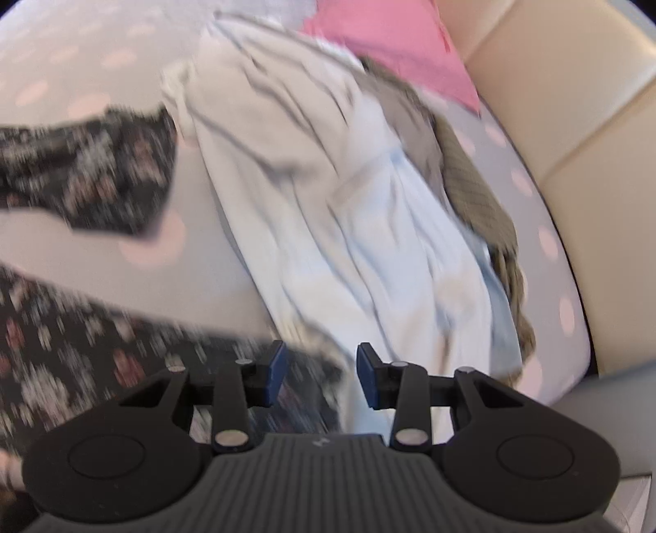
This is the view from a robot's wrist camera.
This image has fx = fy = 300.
How far away does the point at x=427, y=215 sit from the point where this was shot (cm)? Leave out the unit. Answer: 25.9
Which has the larger depth value, the point at x=177, y=329 or the point at x=489, y=214? Answer: point at x=489, y=214
I'd like to know the distance between the point at x=427, y=215 and the point at x=341, y=101. (Unit: cm) Leave out the unit. Answer: 13.6
the point at x=382, y=376 further from lens than the point at x=298, y=96
Write 1 for yes and 0 for no. Answer: 0
Give me the range from the camera to the point at x=341, y=101. (Unit: cm) Leave out the unit. Answer: 26.3
